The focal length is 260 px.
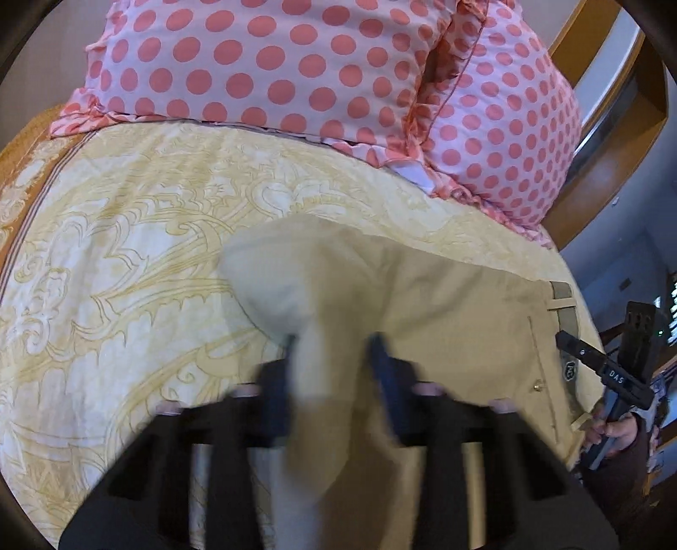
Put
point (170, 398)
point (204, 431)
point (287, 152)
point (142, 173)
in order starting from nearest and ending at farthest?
1. point (204, 431)
2. point (170, 398)
3. point (142, 173)
4. point (287, 152)

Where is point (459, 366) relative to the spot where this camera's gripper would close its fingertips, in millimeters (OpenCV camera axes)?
(78, 23, 16)

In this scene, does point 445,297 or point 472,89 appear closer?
point 445,297

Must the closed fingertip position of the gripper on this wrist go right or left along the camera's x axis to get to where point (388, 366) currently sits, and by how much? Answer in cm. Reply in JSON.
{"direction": "right", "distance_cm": 2.0}

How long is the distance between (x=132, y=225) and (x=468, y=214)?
0.383 meters

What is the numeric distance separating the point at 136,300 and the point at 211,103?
212mm

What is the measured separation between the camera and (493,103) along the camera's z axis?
0.903 ft

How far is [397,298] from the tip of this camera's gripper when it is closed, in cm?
4.7

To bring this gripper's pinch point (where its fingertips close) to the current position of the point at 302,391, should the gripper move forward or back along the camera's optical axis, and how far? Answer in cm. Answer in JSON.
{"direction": "back", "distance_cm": 3.8}

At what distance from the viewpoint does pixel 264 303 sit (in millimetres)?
117

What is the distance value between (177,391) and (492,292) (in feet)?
0.793

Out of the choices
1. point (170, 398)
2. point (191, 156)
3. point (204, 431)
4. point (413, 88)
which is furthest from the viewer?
point (413, 88)

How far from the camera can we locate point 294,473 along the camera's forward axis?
78 mm

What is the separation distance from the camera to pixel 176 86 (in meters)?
0.171

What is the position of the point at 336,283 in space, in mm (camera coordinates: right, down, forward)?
(-1, 4, 123)

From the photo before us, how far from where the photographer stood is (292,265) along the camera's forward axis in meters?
0.117

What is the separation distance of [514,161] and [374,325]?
0.390m

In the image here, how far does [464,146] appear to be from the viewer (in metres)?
0.323

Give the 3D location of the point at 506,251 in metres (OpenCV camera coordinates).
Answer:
(0.250, -0.035, 0.327)

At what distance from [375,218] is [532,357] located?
19.8 cm

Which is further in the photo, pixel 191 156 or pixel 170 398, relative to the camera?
pixel 191 156

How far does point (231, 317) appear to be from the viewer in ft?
0.406

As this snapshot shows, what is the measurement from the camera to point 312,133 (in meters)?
0.255

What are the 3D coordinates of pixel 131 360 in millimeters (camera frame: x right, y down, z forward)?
(-96, 39, 89)

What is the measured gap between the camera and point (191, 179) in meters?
0.165

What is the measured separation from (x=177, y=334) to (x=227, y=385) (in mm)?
35

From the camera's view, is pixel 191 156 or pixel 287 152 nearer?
pixel 191 156
